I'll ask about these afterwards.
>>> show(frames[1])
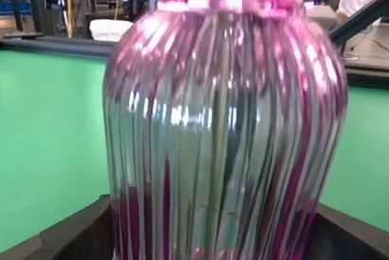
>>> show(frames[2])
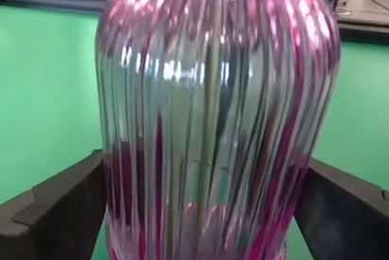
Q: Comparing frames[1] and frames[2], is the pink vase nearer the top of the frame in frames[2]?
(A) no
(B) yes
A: (B)
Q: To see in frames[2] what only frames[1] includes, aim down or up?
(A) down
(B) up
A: (B)
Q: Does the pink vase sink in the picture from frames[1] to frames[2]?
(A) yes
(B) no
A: (B)
